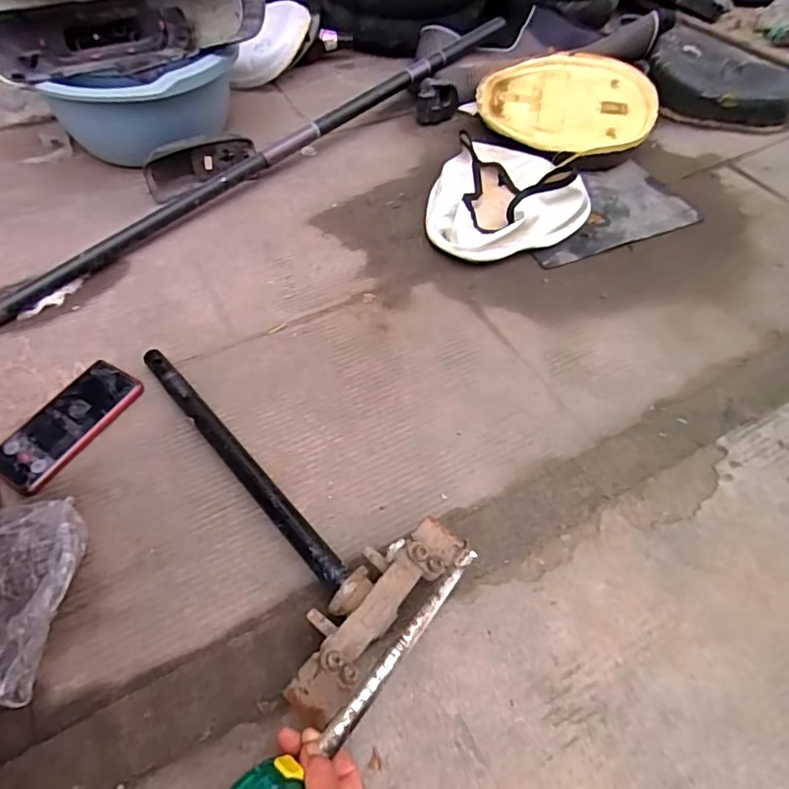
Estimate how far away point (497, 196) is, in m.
0.834
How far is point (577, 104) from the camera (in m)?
0.945
